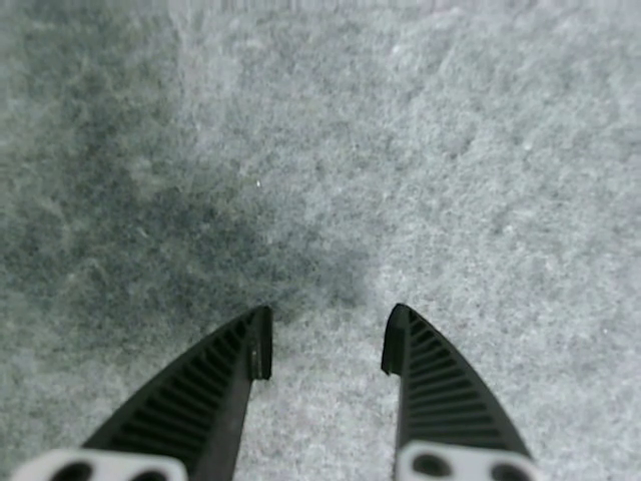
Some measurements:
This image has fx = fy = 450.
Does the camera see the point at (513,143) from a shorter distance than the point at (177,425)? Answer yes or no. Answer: No.
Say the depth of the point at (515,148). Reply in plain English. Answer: Approximately 142 millimetres.
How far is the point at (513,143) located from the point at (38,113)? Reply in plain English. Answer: Roughly 146 millimetres in a straight line.
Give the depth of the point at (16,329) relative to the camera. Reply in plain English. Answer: About 138 millimetres from the camera.
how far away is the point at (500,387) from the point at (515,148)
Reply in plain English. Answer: Approximately 75 millimetres.
